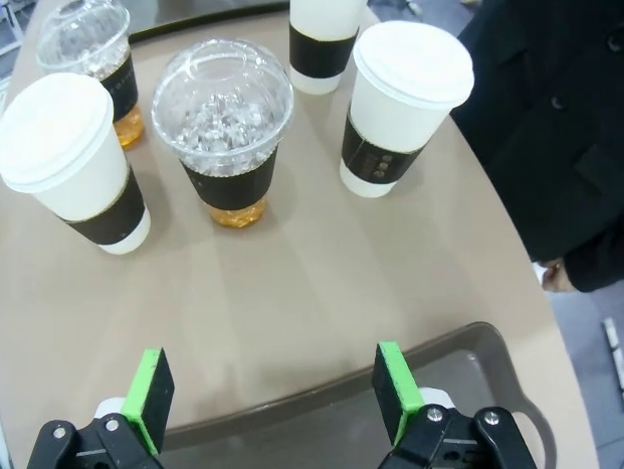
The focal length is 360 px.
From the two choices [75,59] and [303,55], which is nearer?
[75,59]

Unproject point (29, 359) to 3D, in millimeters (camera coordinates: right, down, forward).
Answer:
(-272, 119, 260)

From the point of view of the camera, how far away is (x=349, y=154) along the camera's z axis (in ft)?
1.057

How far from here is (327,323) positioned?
313 millimetres

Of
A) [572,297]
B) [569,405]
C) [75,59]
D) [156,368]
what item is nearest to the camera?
[156,368]

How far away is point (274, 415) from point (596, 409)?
1.847 meters

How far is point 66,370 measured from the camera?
0.865ft

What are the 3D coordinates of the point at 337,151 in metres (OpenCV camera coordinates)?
(0.027, -0.090, 0.387)

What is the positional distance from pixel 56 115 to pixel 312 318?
0.254 meters

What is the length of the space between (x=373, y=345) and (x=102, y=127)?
0.889 ft

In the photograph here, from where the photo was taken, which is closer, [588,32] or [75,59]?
[75,59]

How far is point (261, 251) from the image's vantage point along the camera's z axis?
333 millimetres

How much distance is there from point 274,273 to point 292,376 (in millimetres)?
93

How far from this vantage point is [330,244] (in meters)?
0.343

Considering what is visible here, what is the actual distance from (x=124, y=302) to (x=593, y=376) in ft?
6.373

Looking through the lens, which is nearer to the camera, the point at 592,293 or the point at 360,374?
the point at 360,374

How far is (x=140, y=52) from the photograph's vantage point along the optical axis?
1.388ft

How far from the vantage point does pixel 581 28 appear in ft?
0.878

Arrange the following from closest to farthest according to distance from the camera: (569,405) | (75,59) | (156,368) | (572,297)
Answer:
(156,368)
(75,59)
(569,405)
(572,297)

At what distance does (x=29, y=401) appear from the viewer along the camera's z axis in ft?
0.801

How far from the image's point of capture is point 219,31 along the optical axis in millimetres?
451

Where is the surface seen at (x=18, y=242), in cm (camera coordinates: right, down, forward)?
(-31.7, 0.6, 30.3)

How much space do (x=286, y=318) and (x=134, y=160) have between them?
0.233 metres
